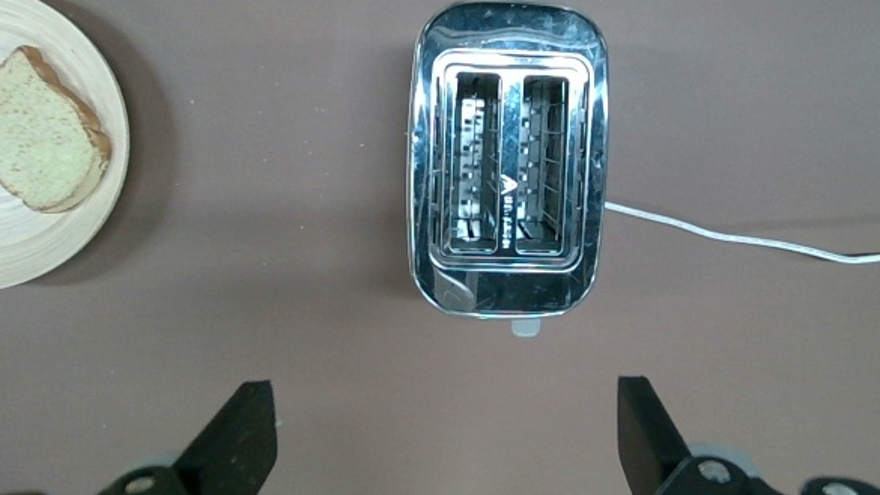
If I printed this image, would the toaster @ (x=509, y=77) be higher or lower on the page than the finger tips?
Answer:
higher
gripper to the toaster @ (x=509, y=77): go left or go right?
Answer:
right
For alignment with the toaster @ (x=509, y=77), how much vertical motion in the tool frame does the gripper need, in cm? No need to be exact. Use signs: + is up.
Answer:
10
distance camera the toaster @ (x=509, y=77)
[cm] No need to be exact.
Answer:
44
